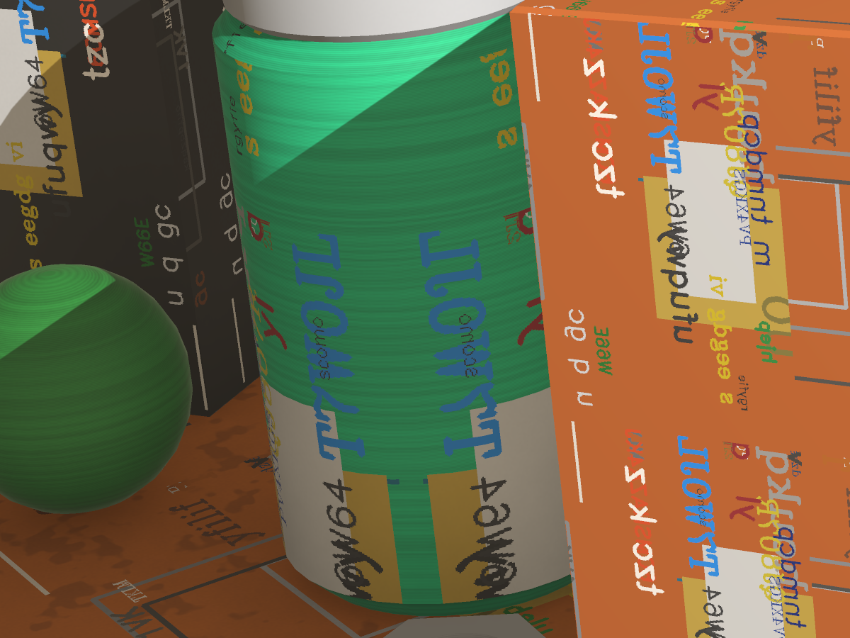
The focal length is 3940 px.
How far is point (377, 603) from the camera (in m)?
0.831
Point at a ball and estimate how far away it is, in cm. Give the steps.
Location: (86, 388)
Edge pixels: (96, 267), (96, 510)
Span in pixels = 510 - 267 = 243 px
Physical span ≈ 5.5 cm
Distance from the camera = focal length · physical span / span in pixels = 3940 · 5.5 / 243 = 89.2 cm
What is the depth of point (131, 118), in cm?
91.7
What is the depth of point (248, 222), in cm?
81.6
